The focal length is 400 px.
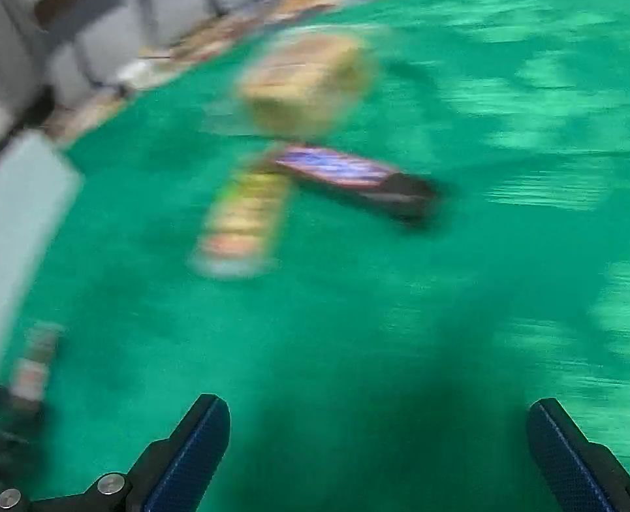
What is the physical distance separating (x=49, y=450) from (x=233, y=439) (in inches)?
6.45

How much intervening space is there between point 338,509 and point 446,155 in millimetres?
175

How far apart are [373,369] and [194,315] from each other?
0.356ft

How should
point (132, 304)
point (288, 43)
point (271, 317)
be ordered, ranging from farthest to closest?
point (288, 43) > point (132, 304) > point (271, 317)

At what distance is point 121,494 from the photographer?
0.067 meters

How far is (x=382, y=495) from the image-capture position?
0.387ft

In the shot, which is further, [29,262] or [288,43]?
[29,262]

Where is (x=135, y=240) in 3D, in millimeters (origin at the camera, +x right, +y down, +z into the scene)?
(-140, -14, 292)

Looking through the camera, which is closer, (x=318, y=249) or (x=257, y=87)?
(x=318, y=249)

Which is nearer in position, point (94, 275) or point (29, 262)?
point (94, 275)

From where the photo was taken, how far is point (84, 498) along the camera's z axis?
0.208ft

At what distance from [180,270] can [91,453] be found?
12.5cm

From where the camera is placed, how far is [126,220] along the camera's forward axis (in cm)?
32.0

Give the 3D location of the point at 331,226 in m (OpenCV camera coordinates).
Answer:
(0.008, -0.015, 0.205)

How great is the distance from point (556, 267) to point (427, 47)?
0.232 m

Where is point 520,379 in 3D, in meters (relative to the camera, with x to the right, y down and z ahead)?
(0.070, 0.042, 0.121)

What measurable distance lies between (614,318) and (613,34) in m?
0.259

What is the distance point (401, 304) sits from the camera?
0.526 ft

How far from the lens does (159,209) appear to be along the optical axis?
303 mm

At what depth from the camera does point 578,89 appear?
0.639ft

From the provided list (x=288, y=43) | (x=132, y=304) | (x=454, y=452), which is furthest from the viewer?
(x=288, y=43)

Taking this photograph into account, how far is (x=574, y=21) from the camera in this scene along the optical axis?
0.814 ft

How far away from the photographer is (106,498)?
0.212 ft
